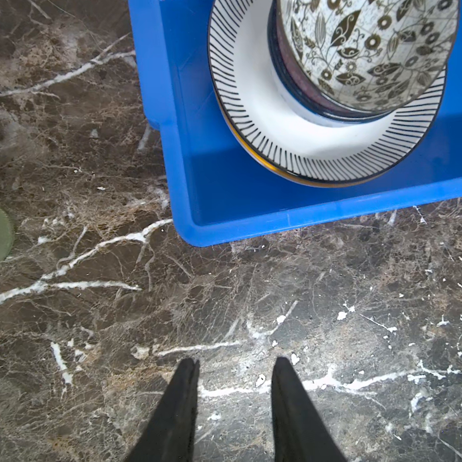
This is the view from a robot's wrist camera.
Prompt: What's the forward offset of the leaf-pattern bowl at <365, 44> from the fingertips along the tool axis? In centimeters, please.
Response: The leaf-pattern bowl at <365, 44>: 18.0 cm.

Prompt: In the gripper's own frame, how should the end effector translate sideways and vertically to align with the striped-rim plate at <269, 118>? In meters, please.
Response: Go 0.034 m to the right and 0.057 m up.

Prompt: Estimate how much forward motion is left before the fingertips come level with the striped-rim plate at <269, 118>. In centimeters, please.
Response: Estimated 18.8 cm.

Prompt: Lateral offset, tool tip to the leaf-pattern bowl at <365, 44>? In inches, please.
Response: It comes to 4.1 in to the right.

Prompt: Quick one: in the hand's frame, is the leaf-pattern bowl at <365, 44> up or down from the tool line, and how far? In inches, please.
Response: The gripper's vertical error to the leaf-pattern bowl at <365, 44>, expressed in its own frame, is 4.3 in up.

